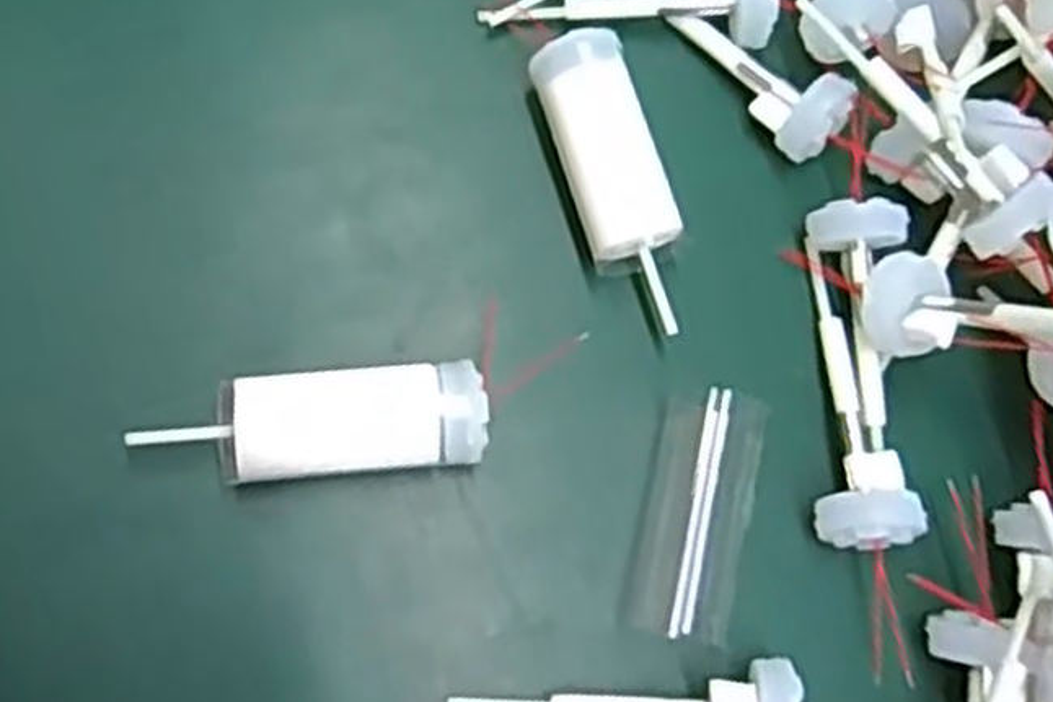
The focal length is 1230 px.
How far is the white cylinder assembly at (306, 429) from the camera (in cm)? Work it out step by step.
Endpoints: (124, 440), (490, 411)
True size ≈ 7.4 cm
Size in pixels = √((490 − 124)² + (440 − 411)²) = 367 px
Depth = focal length × true size ÷ size in pixels = 1230 × 7.4 ÷ 367 = 24.8 cm
